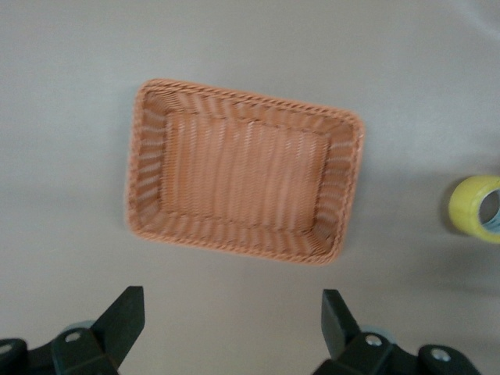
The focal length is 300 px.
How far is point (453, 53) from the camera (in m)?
0.496
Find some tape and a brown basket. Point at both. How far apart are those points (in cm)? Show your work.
Tape: pixel (469, 194), depth ≈ 49.8 cm
Brown basket: pixel (240, 172), depth ≈ 52.1 cm
Difference in the image plane ≈ 38.4 cm
Depth difference = 52.1 − 49.8 = 2.3 cm
Straight-line distance = √(difference in the image plane² + depth difference²) = √(38.4² + 2.3²) = 38.5 cm
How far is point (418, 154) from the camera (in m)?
0.524
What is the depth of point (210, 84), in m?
0.497
